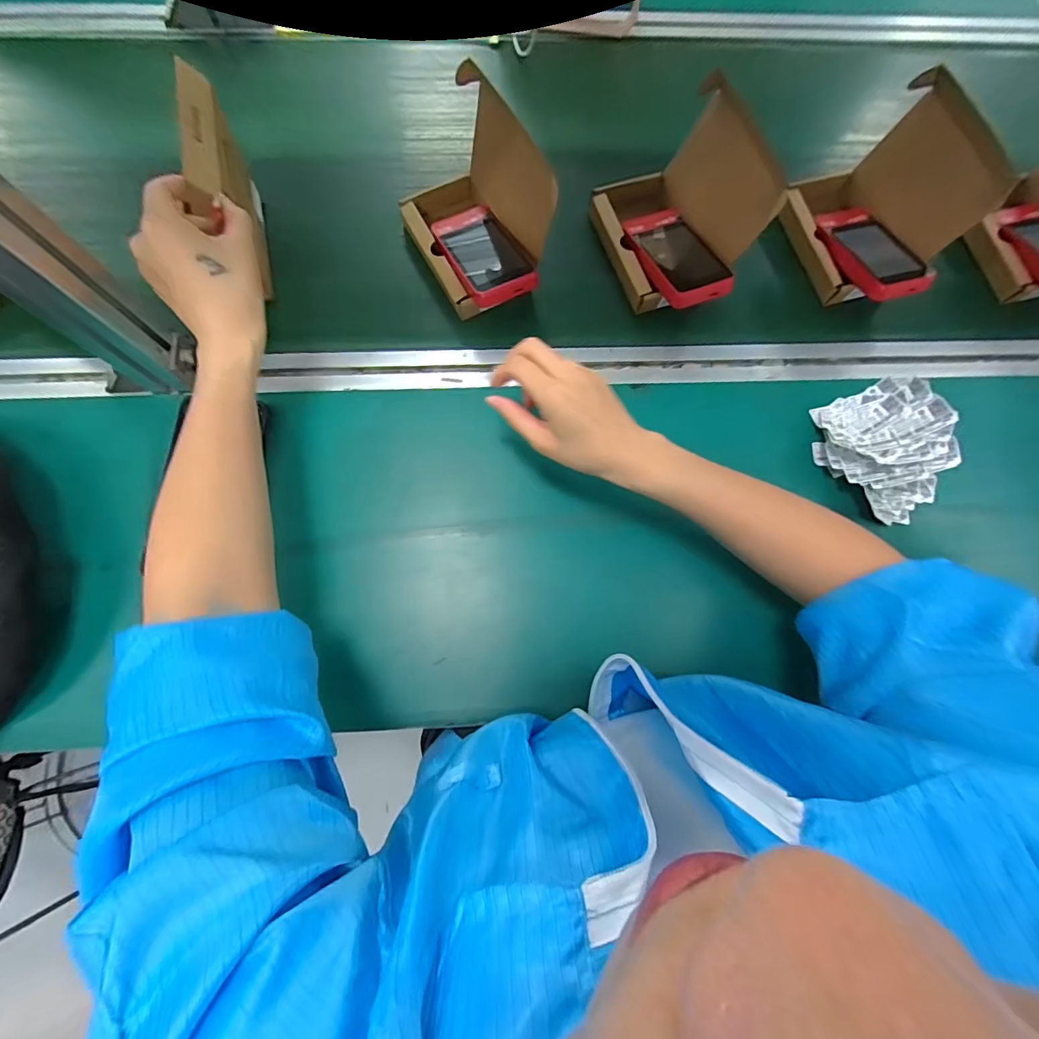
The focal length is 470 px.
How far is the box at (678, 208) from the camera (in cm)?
45.0
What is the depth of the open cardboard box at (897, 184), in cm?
47.2
